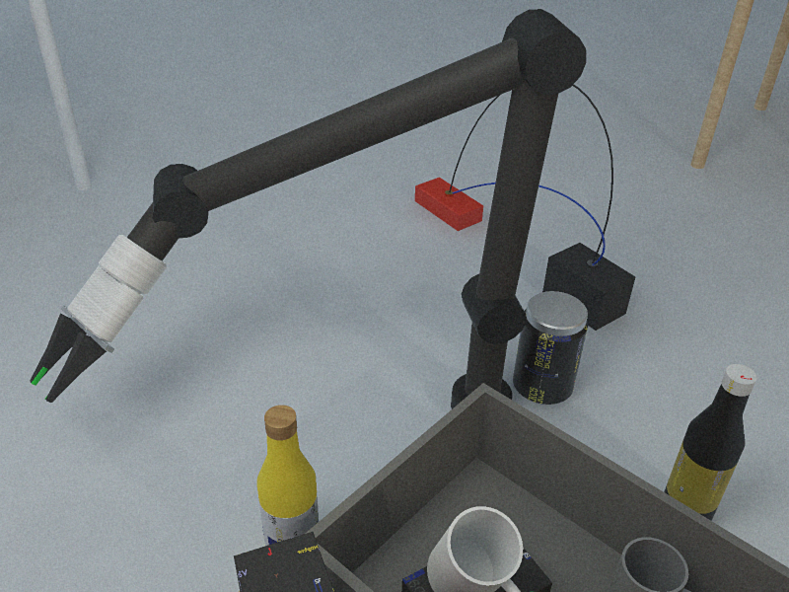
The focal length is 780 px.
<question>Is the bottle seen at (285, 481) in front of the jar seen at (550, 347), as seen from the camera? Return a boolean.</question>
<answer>true</answer>
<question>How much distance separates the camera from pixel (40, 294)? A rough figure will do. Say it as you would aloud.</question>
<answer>one hundred twenty-four centimetres</answer>
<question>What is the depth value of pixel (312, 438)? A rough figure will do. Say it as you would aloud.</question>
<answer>one hundred two centimetres</answer>
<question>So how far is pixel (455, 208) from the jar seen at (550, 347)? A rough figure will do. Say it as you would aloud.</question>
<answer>forty-seven centimetres</answer>
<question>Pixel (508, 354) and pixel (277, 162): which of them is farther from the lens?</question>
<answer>pixel (508, 354)</answer>
